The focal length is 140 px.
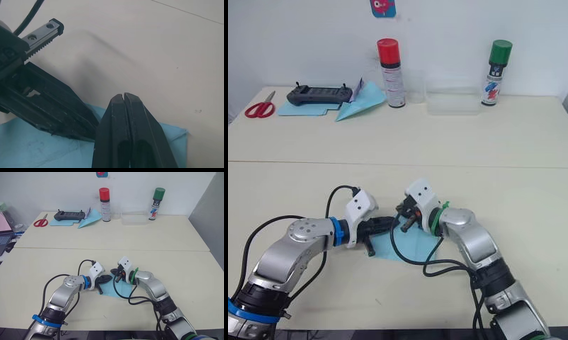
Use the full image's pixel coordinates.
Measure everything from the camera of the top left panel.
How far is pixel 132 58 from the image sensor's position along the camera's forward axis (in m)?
0.14

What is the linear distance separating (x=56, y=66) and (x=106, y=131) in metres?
0.11

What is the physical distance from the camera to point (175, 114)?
101 mm

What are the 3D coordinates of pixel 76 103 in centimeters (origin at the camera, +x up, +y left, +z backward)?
(-1.3, 2.4, -9.2)

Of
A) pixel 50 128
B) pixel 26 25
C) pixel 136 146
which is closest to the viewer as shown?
pixel 136 146

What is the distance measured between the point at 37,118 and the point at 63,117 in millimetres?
15

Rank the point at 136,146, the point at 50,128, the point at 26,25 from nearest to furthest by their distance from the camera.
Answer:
the point at 136,146
the point at 50,128
the point at 26,25

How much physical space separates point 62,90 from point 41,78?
0.73 inches

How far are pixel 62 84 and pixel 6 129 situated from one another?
0.06 metres

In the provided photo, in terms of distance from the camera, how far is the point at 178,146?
0.09 metres

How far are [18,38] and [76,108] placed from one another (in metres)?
0.06

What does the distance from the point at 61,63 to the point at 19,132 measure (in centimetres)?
7.4

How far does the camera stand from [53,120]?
84mm

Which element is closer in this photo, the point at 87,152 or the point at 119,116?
the point at 119,116

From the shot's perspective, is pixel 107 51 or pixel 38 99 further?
pixel 107 51

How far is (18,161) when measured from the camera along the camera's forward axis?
0.10 metres

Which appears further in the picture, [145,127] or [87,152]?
[87,152]

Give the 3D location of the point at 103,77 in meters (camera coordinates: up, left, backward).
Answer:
(0.006, 0.008, -0.132)

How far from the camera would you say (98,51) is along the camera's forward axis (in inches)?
6.00

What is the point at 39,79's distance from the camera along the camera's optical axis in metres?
0.10

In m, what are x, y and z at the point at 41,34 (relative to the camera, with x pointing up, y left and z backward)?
(0.037, 0.054, -0.102)

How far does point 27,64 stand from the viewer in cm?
10.0

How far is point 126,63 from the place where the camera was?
139 mm
